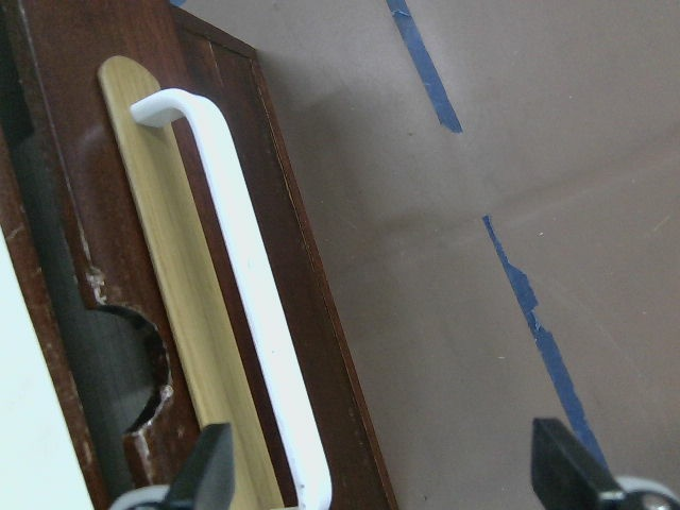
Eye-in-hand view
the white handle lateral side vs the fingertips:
left
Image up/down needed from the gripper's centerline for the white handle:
up
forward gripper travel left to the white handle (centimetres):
2.4
